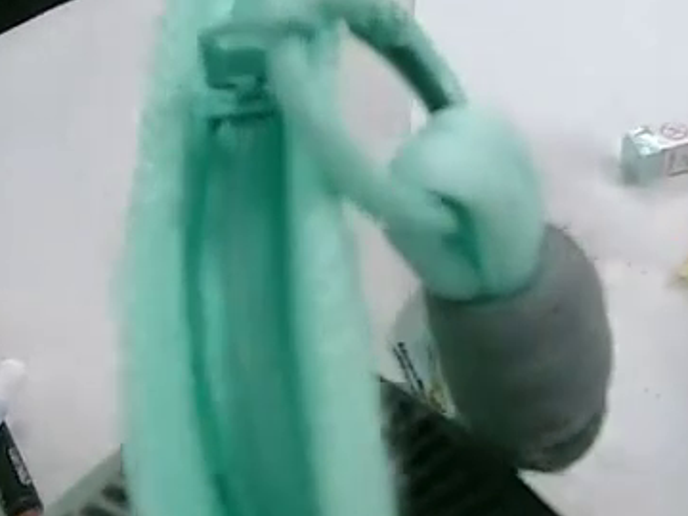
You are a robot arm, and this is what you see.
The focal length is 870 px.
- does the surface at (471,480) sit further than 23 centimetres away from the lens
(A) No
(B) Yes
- (A)
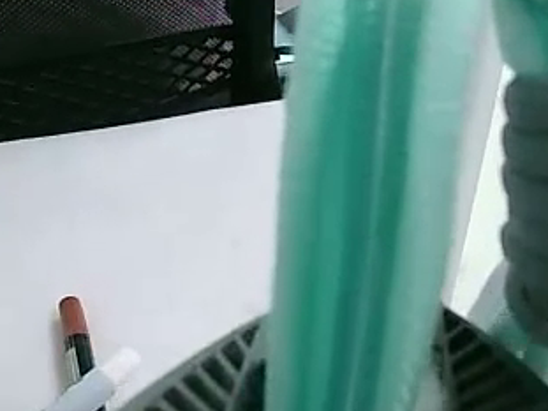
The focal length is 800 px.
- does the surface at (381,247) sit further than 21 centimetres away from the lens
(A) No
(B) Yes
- (A)
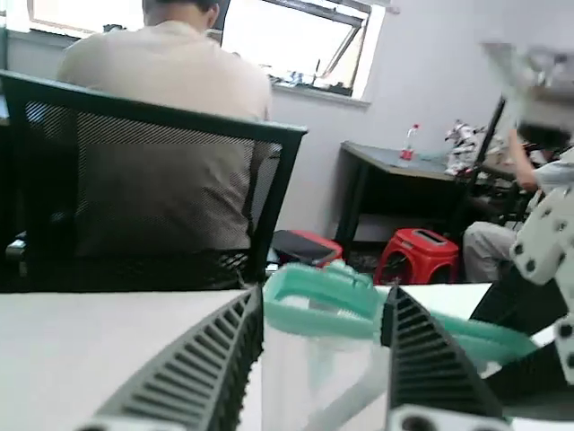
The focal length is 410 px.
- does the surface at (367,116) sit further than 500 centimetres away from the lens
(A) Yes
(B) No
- (B)
